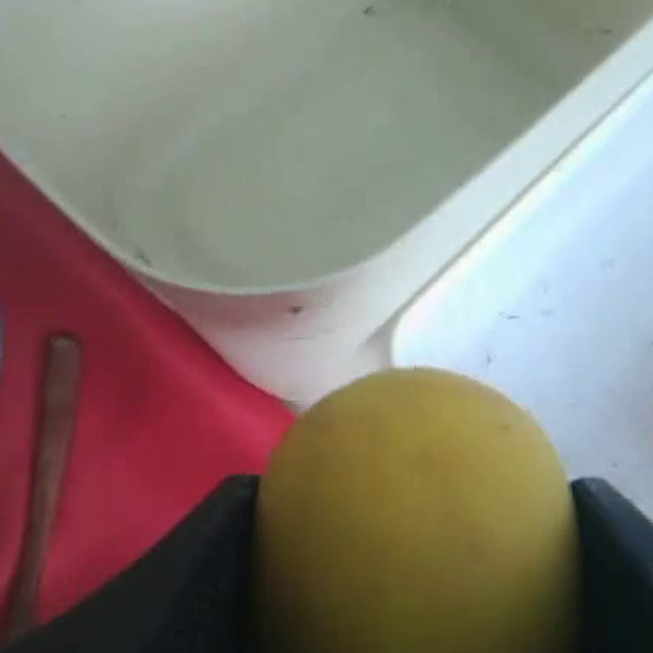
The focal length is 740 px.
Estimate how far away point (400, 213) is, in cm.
33.5
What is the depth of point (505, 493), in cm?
9.8
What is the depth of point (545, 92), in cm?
35.8
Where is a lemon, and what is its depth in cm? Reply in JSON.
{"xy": [416, 533], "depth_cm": 9.4}
